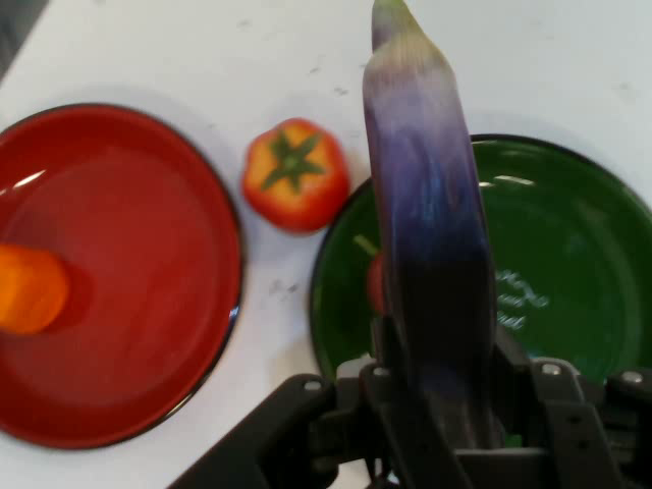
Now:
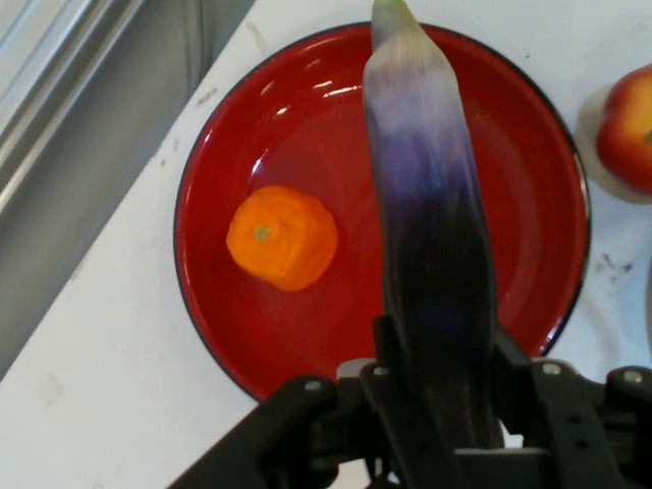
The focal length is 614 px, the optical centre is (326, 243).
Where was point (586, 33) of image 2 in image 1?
[257, 103]
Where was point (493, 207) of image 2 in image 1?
[192, 248]
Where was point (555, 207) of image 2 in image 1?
[227, 244]
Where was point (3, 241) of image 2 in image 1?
out of view
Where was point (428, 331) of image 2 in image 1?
moved
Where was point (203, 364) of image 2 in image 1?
out of view
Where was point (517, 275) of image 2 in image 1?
[210, 303]
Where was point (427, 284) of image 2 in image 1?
moved
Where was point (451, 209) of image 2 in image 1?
moved
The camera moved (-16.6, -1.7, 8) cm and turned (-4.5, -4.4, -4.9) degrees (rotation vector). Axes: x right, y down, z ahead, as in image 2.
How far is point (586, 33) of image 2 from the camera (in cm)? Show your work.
In image 1: (257, 103)
Lens distortion: small
Corrected for the turn = (257, 103) rotated by (4.5, 4.4, 4.9) degrees = (318, 49)
Parallax in x = 318 - 586 = -268 px
Pixels from centre = 318 - 326 = -8 px
Depth = (focal length · move right - pixels from centre · move ahead) / parallax = (614 · (-16.6) - (-8) · 8) / (-268) = (-10192.4 - (-64)) / (-268) = -10128.4 / (-268) = 37.8 cm
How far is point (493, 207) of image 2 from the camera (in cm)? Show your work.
In image 1: (192, 248)
Lens distortion: small
Corrected for the turn = (192, 248) rotated by (4.5, 4.4, 4.9) degrees = (242, 191)
Parallax in x = 242 - 493 = -251 px
Pixels from centre = 242 - 326 = -84 px
Depth = (focal length · move right - pixels from centre · move ahead) / parallax = (614 · (-16.6) - (-84) · 8) / (-251) = (-10192.4 - (-672)) / (-251) = -9520.4 / (-251) = 37.9 cm
